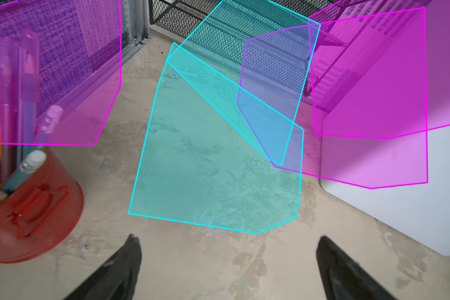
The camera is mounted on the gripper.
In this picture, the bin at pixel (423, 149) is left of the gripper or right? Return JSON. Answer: {"result": "right"}
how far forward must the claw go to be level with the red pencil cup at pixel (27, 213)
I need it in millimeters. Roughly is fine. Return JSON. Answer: {"result_mm": 37}
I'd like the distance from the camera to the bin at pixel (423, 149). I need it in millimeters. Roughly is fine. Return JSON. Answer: {"result_mm": 225}
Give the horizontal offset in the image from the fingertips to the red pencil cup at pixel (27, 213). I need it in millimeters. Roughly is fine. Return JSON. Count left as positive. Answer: {"left_mm": 148}
